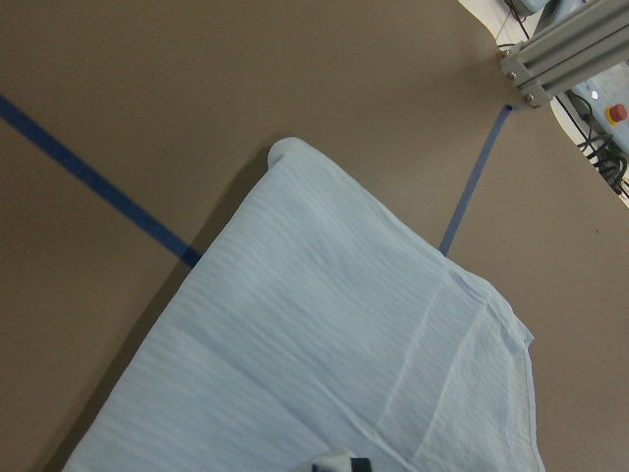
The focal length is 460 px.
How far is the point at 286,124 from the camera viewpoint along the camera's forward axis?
1.141 ft

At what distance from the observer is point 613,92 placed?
79.9 centimetres

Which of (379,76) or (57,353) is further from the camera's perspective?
(379,76)

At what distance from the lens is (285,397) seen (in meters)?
0.30

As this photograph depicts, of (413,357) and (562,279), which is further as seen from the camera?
(562,279)

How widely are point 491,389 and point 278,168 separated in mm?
257

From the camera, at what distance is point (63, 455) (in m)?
0.23

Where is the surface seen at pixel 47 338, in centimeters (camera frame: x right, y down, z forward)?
(-14.0, 5.3, 23.9)

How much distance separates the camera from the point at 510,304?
1.409 feet

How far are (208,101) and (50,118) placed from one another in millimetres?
99

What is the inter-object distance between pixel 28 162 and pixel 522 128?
18.45 inches

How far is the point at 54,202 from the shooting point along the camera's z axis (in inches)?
10.06

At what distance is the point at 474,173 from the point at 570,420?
254 mm

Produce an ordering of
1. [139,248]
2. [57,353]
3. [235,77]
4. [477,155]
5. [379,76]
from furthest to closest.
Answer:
[477,155], [379,76], [235,77], [139,248], [57,353]

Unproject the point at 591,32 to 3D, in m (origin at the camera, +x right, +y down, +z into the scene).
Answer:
(0.259, -0.193, 0.426)

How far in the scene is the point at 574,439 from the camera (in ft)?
1.42

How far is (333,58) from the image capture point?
1.268 ft

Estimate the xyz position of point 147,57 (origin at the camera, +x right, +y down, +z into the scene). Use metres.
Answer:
(-0.111, -0.120, 0.303)

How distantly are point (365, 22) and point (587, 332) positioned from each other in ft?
1.28

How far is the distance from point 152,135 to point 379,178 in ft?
0.60

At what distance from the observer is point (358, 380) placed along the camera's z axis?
323mm

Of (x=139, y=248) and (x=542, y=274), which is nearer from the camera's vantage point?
(x=139, y=248)

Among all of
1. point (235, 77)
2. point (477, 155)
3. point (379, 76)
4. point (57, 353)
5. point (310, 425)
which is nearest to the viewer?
point (57, 353)
